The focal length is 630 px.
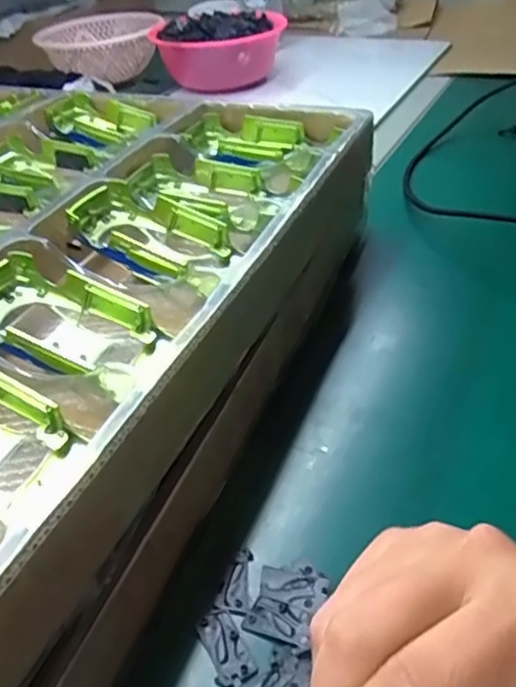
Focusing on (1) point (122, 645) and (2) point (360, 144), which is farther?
(2) point (360, 144)

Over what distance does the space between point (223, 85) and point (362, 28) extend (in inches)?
15.68

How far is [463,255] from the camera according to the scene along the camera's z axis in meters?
0.50

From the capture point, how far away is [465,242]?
0.50 meters

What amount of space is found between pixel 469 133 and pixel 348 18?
540 mm

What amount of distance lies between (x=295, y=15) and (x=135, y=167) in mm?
801

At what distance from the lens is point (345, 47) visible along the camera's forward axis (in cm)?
113.2

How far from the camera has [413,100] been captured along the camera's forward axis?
2.922ft

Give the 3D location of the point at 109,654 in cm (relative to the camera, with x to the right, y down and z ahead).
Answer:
(-6.4, 13.5, 27.4)

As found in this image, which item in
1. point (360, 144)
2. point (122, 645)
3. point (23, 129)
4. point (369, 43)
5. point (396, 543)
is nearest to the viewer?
point (396, 543)

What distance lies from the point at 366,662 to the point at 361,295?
37.1 centimetres

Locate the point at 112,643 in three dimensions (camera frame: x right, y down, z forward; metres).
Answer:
(-0.064, 0.132, 0.277)

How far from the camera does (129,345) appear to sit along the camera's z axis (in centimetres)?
35.2

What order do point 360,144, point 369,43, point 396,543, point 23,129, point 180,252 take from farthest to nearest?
point 369,43 > point 23,129 > point 360,144 > point 180,252 > point 396,543

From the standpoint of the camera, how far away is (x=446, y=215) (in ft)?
1.73

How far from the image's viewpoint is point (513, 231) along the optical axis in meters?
0.49

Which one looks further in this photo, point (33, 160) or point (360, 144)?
point (33, 160)

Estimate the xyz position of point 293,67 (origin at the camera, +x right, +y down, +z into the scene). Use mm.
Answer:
(72, -561, 1267)

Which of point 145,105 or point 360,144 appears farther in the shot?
point 145,105

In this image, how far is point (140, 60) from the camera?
0.93 metres

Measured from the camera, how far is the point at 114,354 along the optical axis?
0.35m

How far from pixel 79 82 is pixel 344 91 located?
1.993 feet

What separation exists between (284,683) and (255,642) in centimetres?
2.3
